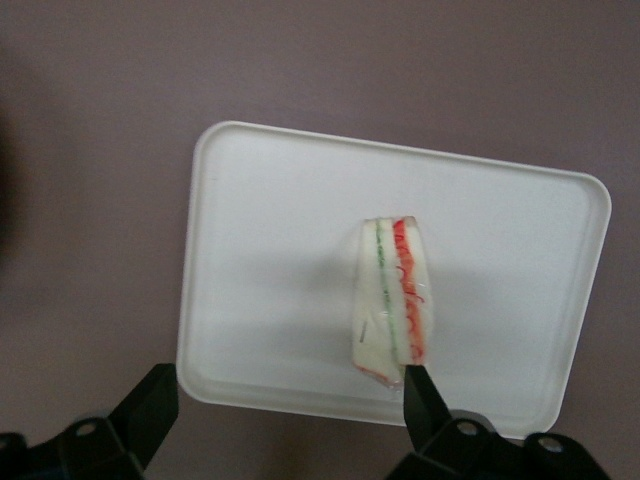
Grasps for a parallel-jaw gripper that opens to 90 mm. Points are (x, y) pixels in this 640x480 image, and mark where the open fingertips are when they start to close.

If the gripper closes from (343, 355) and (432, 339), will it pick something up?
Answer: Yes

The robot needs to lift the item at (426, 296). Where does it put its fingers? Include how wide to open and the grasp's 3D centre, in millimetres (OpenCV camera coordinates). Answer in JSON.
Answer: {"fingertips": [[352, 289], [437, 313]], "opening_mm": 79, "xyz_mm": [64, 50, 343]}

